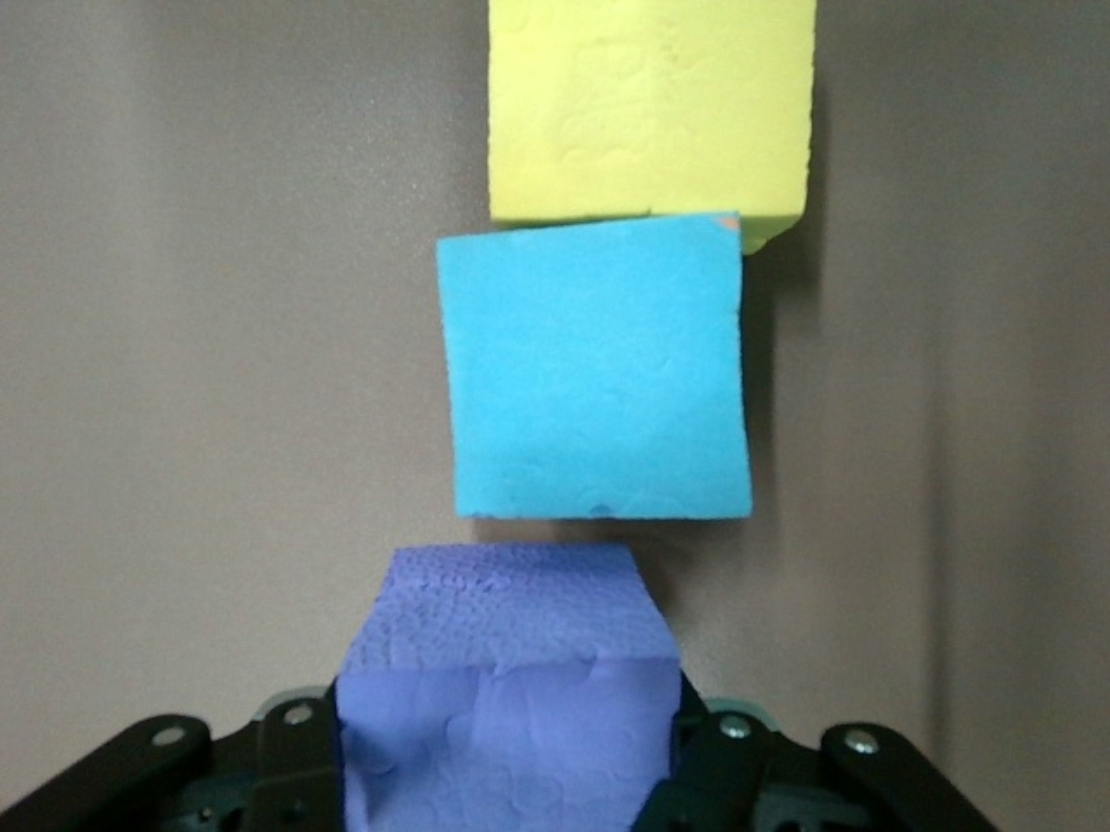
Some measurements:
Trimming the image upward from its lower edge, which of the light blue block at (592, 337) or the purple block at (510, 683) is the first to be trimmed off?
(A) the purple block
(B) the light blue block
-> A
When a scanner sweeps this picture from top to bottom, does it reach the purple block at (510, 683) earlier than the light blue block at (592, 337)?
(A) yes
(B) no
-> B
